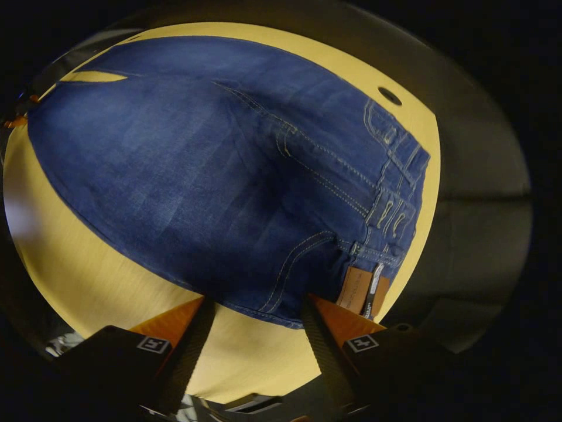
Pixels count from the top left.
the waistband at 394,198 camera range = 167 mm
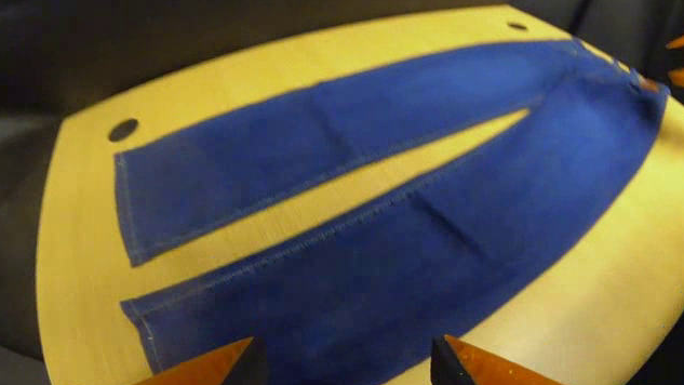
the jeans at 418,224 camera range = 333 mm
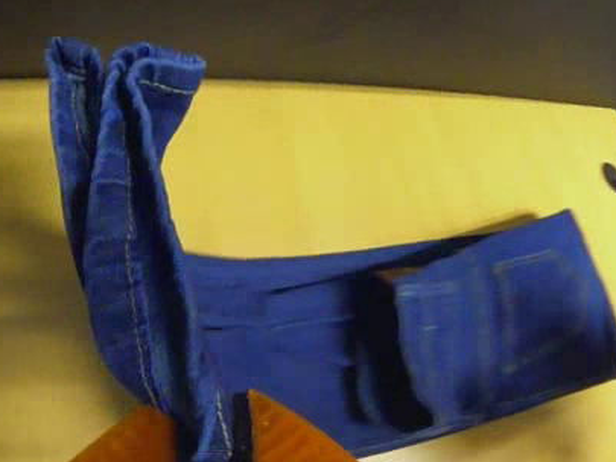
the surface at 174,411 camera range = 128 mm
